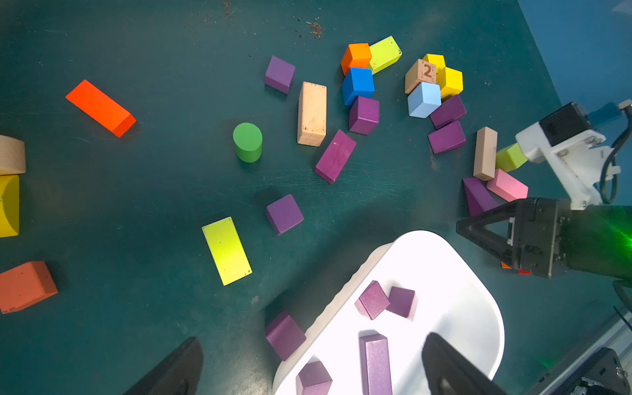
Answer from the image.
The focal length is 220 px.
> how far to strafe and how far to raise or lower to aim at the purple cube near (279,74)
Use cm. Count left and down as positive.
[3.8, -10.7]
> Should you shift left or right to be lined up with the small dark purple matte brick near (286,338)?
left
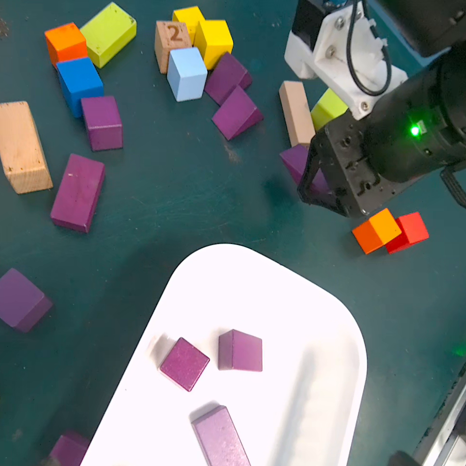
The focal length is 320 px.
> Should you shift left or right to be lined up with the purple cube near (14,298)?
left
